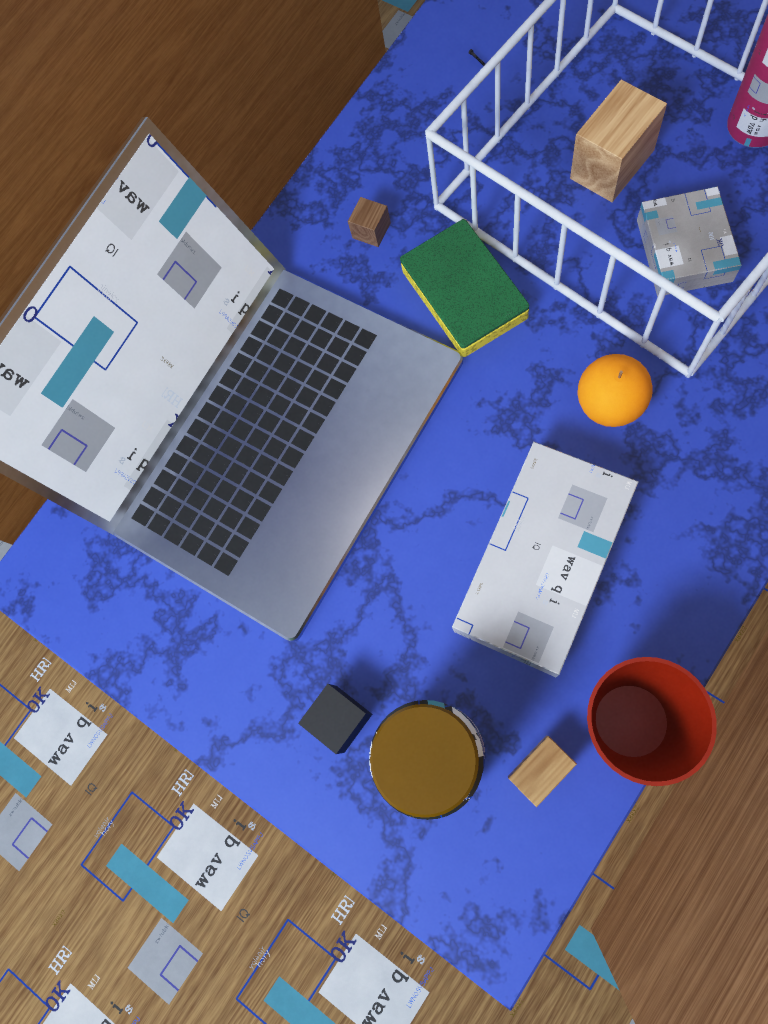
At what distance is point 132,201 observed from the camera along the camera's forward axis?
2.211 feet

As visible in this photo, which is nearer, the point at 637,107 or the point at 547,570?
the point at 547,570

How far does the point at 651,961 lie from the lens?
0.969 m

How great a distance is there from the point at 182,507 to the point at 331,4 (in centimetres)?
83.2

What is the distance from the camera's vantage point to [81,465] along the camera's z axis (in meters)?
0.712

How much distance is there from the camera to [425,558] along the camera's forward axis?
0.722 metres

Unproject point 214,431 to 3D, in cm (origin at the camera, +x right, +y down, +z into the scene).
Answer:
(-15.9, -7.6, 76.6)

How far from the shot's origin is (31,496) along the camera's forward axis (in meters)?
1.184

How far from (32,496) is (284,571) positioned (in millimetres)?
631

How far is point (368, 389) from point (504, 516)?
0.181m

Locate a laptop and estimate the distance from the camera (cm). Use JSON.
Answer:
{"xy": [207, 391], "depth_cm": 77.8}

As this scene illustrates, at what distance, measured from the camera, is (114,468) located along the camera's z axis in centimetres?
73.5

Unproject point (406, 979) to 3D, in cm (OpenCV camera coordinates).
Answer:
(3.7, 76.7, 134.0)

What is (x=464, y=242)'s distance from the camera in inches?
30.24

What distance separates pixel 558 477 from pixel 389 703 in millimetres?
239

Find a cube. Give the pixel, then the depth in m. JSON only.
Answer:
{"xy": [369, 221], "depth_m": 0.782}

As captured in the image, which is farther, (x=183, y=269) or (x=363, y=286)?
(x=363, y=286)

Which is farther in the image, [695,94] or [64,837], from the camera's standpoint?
[64,837]

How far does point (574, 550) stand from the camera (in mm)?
667
